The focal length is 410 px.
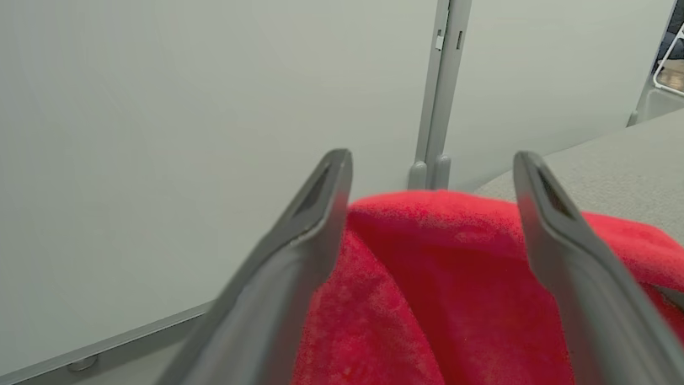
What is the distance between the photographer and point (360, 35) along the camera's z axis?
2.013 ft

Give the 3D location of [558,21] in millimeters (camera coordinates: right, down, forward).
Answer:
(497, -395, 840)

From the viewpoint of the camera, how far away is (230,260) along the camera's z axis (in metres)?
0.694

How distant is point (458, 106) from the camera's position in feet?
2.647

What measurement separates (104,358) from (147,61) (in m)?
0.478

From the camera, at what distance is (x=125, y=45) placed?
47.4 cm

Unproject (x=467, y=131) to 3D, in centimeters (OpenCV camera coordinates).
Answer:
(27.6, -13.4, 86.2)

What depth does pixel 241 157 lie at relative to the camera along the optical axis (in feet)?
2.021

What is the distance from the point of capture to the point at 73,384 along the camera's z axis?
67.8 cm

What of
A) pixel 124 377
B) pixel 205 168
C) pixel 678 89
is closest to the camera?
pixel 205 168

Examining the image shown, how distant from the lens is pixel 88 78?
0.474 m

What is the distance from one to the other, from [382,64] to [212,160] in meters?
0.297

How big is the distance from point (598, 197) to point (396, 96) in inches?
14.56

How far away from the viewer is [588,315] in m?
0.065

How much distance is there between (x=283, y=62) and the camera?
0.574 metres

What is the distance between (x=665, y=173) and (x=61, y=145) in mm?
790

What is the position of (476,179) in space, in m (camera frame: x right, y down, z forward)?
(0.328, -0.030, 0.968)

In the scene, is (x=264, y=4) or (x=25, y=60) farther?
(x=264, y=4)

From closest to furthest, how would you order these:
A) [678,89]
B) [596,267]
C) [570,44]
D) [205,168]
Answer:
[596,267] < [205,168] < [570,44] < [678,89]

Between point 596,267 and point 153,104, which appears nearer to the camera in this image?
point 596,267

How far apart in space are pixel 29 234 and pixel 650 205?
29.32 inches

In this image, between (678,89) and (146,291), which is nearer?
(146,291)

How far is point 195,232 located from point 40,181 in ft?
0.637
